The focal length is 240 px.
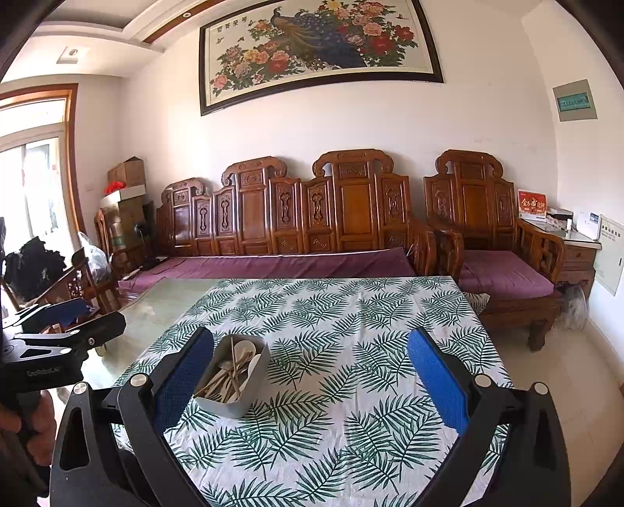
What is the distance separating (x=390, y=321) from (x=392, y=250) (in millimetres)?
866

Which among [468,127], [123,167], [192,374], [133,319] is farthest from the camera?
[123,167]

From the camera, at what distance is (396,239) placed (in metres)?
1.436

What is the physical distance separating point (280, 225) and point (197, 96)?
1359mm

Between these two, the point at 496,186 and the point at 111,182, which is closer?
the point at 496,186

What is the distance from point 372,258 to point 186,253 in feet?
4.898

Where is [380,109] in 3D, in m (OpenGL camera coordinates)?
(0.456, 1.000, -1.286)

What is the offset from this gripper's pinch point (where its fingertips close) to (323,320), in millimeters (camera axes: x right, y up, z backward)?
(37, -128, -547)

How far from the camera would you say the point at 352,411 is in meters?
0.385

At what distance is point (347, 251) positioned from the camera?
4.999 feet

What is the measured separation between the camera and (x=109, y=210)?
1.559m

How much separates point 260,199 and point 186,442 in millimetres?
1525

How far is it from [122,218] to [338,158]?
185.7cm

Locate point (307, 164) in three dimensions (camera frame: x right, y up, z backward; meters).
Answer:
(-0.021, 0.667, -1.534)

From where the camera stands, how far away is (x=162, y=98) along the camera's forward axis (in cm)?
153.0

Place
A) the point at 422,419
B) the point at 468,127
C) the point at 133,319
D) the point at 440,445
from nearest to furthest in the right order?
1. the point at 440,445
2. the point at 422,419
3. the point at 133,319
4. the point at 468,127

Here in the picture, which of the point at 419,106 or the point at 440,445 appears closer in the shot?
the point at 440,445

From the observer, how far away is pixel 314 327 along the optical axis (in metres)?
0.655

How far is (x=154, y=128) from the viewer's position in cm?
165.4

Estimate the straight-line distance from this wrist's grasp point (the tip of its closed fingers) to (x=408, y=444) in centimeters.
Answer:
35.4

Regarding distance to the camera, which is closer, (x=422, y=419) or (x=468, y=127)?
(x=422, y=419)

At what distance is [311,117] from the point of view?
1409mm

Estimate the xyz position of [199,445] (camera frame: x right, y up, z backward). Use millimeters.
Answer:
(-206, -338, -313)

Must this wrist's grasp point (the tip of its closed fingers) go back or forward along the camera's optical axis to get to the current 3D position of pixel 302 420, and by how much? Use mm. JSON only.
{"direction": "forward", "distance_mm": 249}

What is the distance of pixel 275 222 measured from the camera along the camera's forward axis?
1.618m

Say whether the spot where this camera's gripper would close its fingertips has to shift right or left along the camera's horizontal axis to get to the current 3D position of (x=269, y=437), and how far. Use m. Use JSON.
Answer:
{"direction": "left", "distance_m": 0.074}

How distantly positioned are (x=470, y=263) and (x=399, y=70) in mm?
1303
